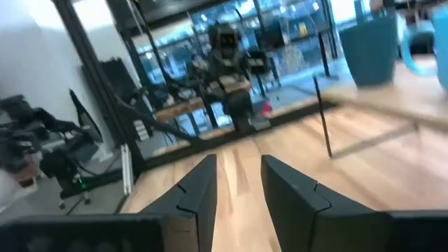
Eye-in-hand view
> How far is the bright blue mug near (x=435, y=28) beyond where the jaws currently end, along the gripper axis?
170 mm
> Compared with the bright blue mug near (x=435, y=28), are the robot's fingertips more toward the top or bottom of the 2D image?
bottom
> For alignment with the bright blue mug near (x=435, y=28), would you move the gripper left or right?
right
